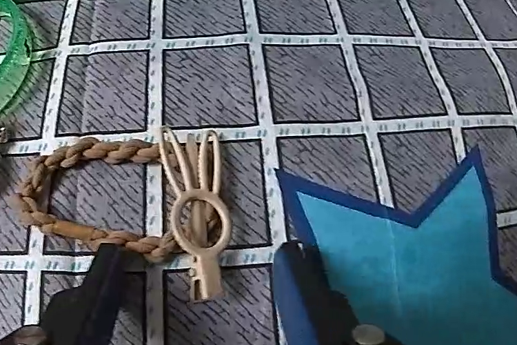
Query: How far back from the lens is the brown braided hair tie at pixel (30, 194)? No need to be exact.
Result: About 134mm from the camera.
